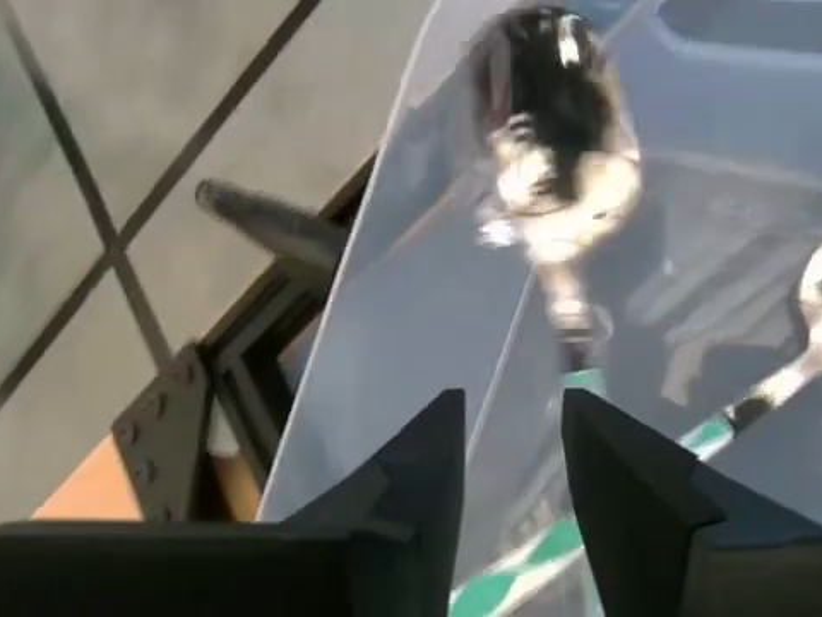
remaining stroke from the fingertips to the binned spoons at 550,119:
5.1 centimeters
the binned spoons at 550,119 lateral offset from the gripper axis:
right by 1.2 centimeters
